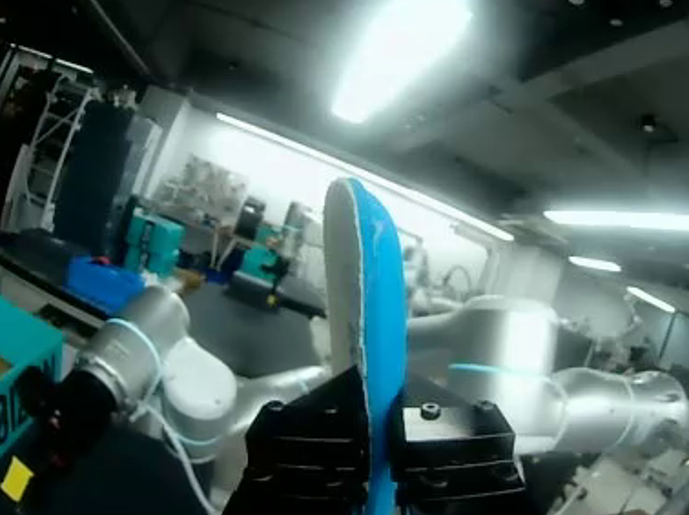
Given the spot at pixel <584, 512> and the spot at pixel <195, 22>, return the one closer to the camera.
The spot at pixel <584, 512>.
Given the spot at pixel <287, 304> and the spot at pixel <429, 434>, return the one closer to the camera.
The spot at pixel <429, 434>.
Given the spot at pixel <285, 40> and the spot at pixel <431, 31>, return the one closer to the camera.
The spot at pixel <431, 31>.
